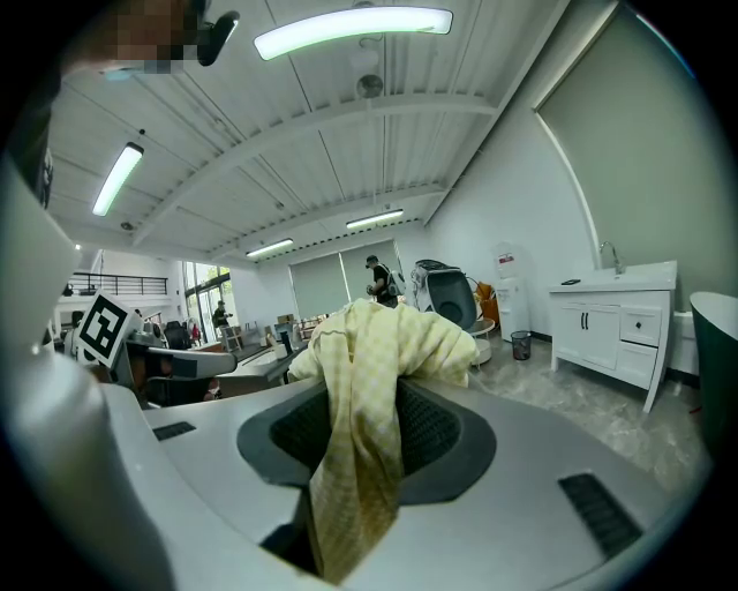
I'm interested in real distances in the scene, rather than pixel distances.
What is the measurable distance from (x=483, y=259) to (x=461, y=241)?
26.81 inches

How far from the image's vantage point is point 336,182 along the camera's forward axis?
242.0cm

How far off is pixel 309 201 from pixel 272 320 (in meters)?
3.520

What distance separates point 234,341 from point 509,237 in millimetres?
6350

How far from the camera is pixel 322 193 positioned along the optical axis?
2597mm

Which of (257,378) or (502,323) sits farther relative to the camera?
(502,323)

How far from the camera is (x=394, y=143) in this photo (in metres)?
1.821

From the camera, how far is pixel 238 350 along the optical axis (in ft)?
12.989

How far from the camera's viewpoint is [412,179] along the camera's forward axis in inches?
105.96

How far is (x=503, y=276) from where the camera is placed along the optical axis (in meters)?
1.909

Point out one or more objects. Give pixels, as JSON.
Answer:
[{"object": "cloth", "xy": [366, 381]}]

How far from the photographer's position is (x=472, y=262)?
2.882m

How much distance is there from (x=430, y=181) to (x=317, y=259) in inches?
130.83

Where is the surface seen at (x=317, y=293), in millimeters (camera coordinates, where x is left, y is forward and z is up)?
(1416, 4632, -14)

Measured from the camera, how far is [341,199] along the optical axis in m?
2.921

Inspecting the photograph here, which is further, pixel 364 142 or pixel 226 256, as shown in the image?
pixel 226 256

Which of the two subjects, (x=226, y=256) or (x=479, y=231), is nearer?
(x=479, y=231)

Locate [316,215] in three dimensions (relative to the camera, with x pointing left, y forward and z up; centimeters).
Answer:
(99.8, 304.0, 146.9)
